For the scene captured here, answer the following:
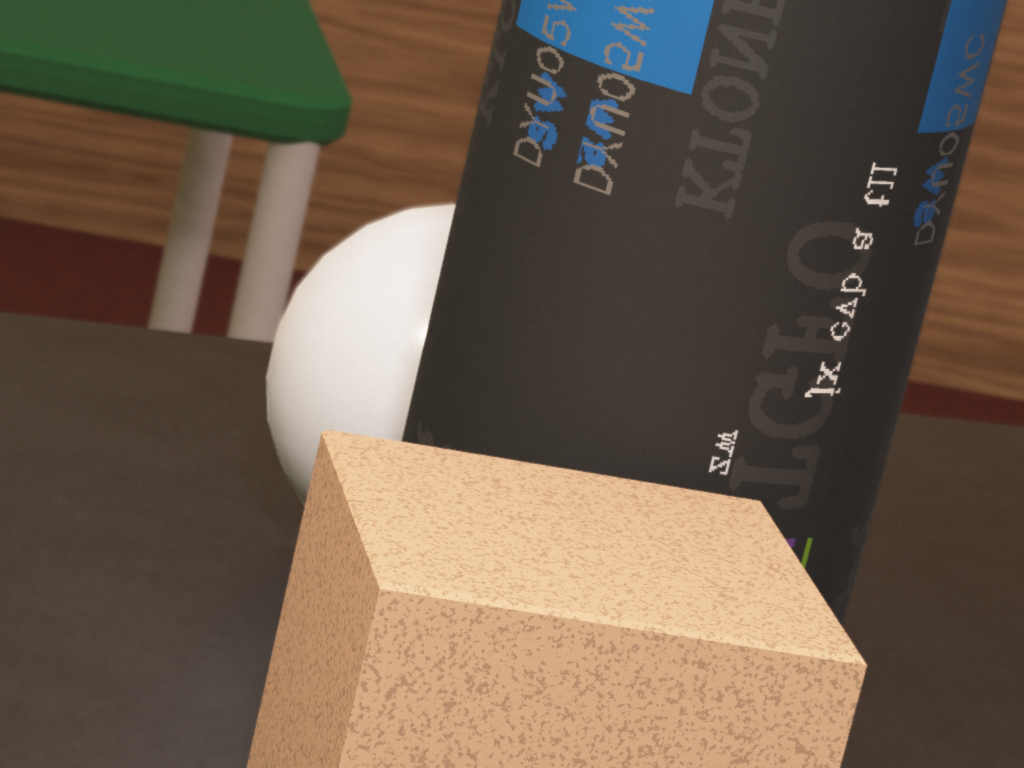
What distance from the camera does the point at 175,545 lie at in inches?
28.96

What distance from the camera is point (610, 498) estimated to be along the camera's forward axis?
60.9 centimetres

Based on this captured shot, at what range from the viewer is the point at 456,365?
0.64 m

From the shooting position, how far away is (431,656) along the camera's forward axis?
0.56 m

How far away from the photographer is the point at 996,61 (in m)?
3.77

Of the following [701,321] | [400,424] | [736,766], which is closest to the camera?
[736,766]

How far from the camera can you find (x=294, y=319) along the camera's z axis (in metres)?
0.73

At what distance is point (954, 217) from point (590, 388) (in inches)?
126.37

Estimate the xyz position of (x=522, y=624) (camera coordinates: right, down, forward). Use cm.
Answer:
(0.1, 3.2, 55.5)

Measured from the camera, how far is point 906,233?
632 mm

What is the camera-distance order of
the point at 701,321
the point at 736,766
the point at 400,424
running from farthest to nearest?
the point at 400,424, the point at 701,321, the point at 736,766

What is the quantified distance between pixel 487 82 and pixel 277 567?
0.414ft

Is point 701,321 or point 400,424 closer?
point 701,321

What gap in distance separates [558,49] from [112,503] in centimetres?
16.4

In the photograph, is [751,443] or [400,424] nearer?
[751,443]

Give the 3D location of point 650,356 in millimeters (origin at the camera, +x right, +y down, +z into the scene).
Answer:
(21, -4, 624)

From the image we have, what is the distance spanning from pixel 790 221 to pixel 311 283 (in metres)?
0.14

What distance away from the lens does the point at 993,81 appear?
12.386 ft

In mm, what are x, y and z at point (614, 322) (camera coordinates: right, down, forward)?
(15, -9, 625)

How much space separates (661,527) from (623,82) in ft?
0.22

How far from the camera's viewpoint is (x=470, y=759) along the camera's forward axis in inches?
22.05

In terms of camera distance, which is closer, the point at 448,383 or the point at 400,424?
the point at 448,383

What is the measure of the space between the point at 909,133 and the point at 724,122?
1.17 inches
